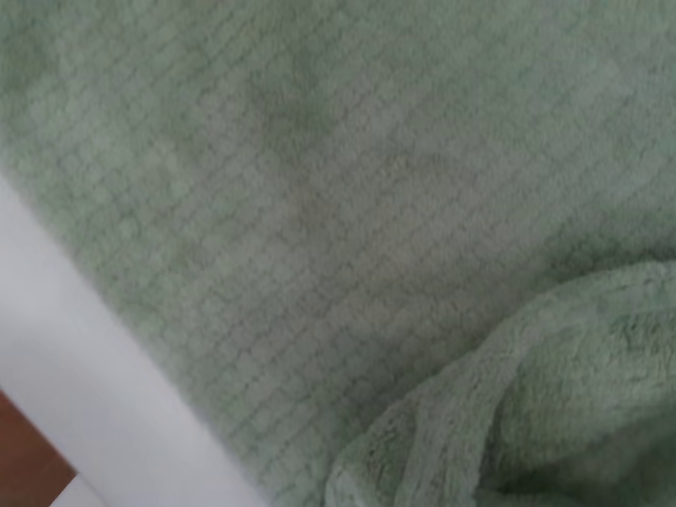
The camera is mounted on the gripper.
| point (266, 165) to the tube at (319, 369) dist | No tube visible |
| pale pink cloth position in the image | No pale pink cloth visible |
